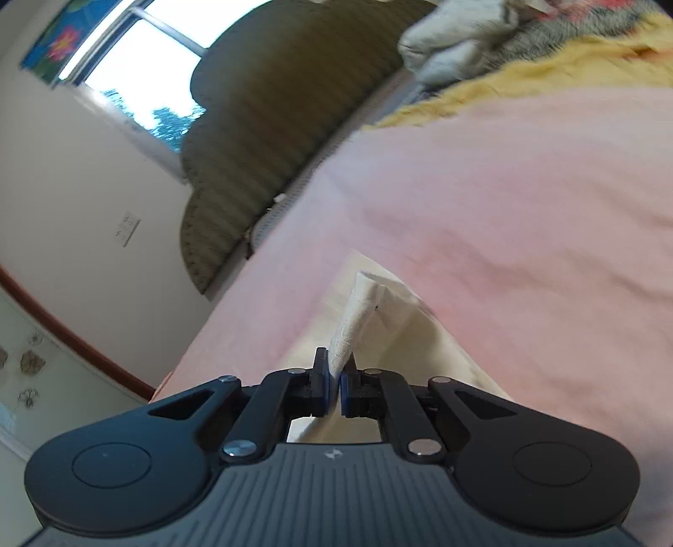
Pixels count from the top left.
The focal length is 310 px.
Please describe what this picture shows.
A robotic gripper holds a piece of cream-colored fabric above a bed with a pink cover, with a scalloped headboard and a window in the background.
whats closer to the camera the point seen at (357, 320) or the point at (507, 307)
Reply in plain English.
The point seen at (357, 320) is closest.
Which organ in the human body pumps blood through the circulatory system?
The heart pumps blood through the circulatory system.
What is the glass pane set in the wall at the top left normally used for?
Letting in daylight
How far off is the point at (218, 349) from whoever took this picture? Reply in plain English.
It's 0.519 m away.
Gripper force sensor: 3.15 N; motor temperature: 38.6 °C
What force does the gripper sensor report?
The gripper sensor reports a force of 3.15 N.
